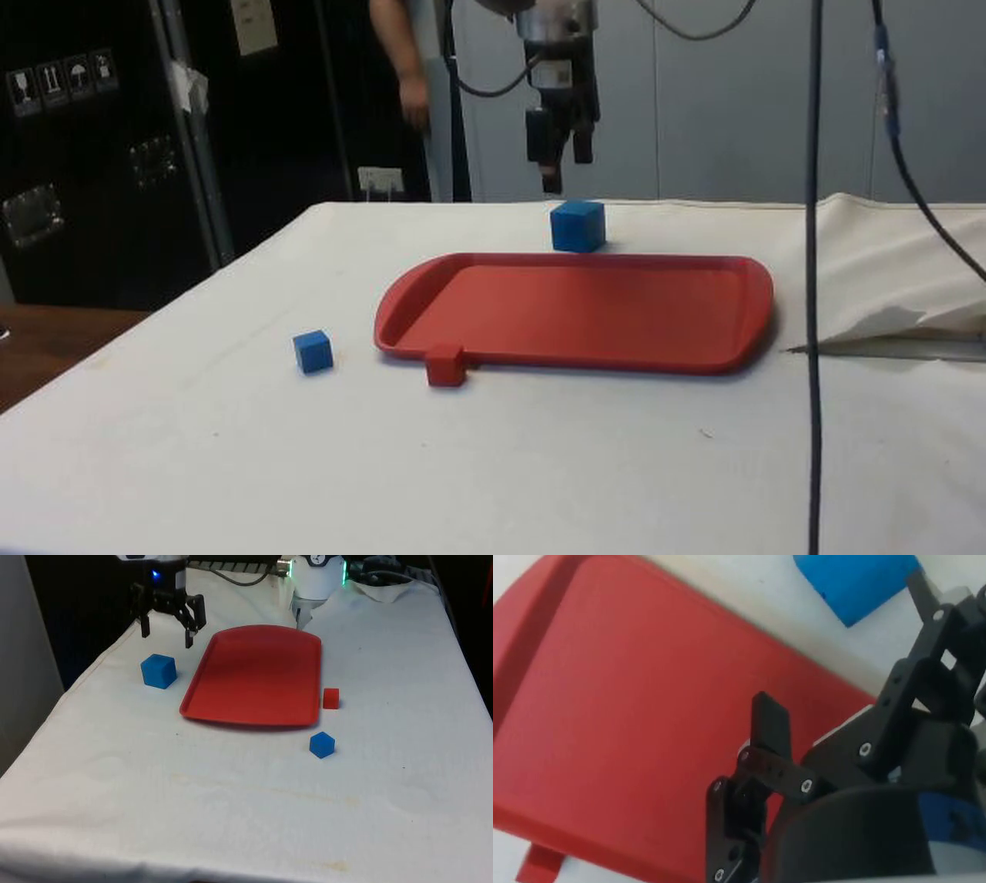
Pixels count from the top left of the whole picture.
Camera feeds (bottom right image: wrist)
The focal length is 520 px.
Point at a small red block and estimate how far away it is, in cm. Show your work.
Pixel: (539, 866)
Opposite edges: (522, 860), (557, 875)
Span in the image = √((557 − 522)² + (875 − 860)²) = 38 px
Real span ≈ 2.9 cm
Distance = focal length × real span ÷ span in the image = 520 × 2.9 ÷ 38 = 39.7 cm
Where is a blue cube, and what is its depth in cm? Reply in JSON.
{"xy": [856, 557], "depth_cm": 26.3}
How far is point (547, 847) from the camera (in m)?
0.429
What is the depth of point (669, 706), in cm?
37.0
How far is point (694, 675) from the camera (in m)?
0.356
